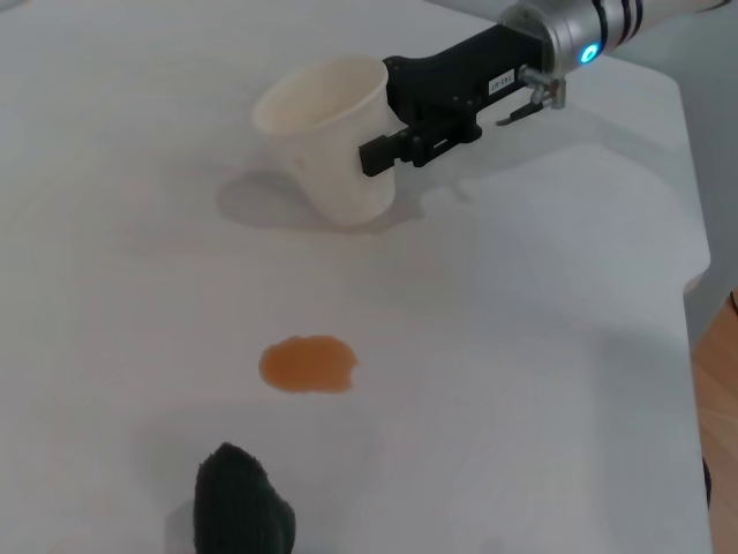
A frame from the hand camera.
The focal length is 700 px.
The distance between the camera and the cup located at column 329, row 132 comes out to 378 mm.
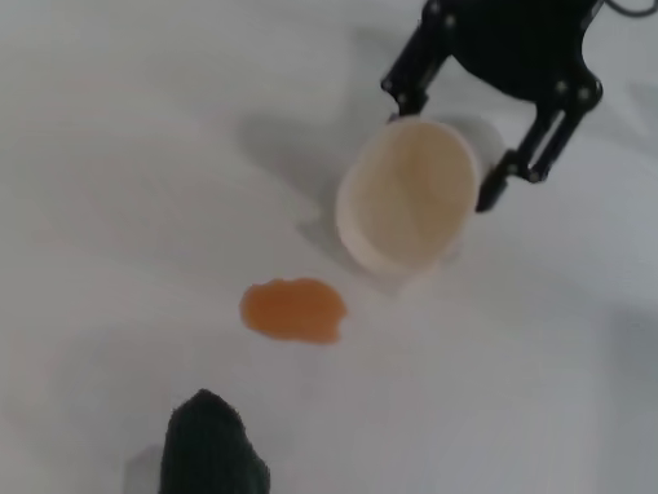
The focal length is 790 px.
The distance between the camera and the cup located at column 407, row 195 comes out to 386 mm.
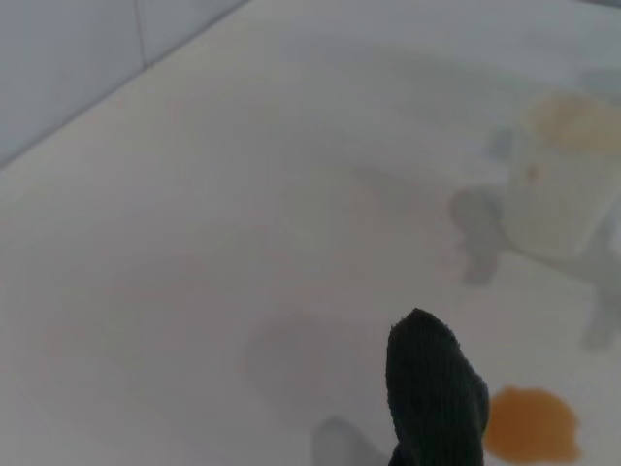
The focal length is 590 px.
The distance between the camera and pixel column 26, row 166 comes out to 408 mm.
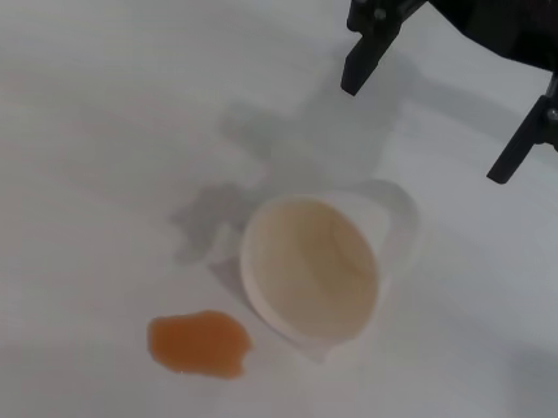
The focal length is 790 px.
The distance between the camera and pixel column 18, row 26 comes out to 496 mm.
